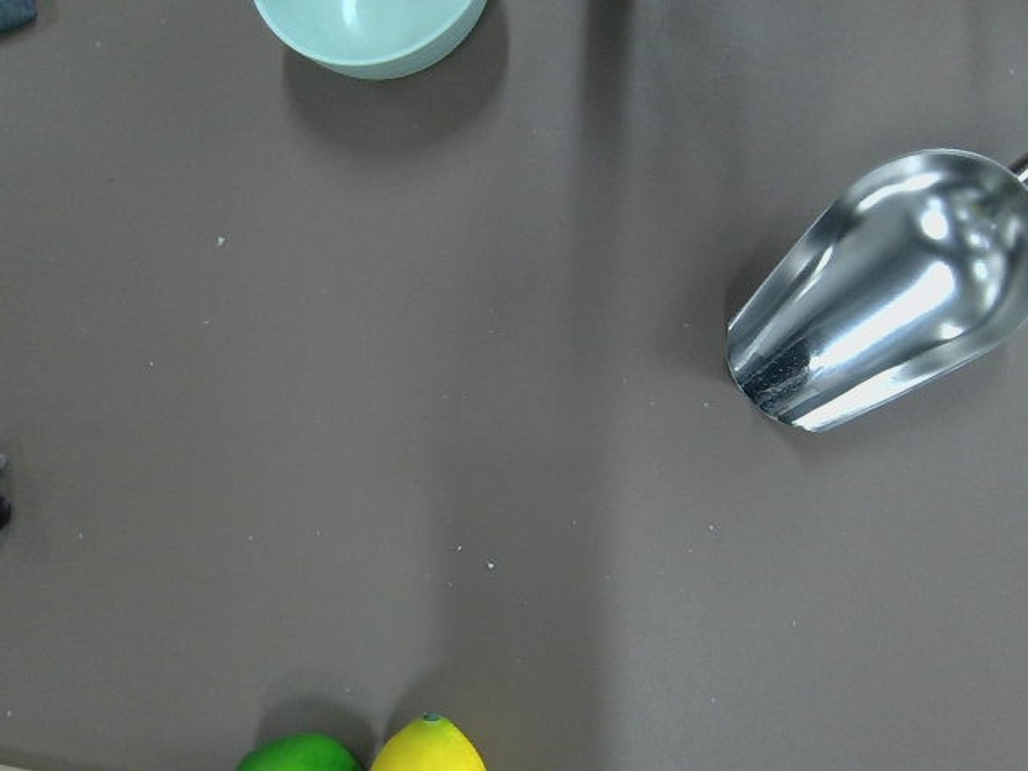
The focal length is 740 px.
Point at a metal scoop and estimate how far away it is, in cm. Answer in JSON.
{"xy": [884, 291], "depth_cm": 35.1}
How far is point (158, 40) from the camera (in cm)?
45.8
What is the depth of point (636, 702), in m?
0.385
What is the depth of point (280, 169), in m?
0.438
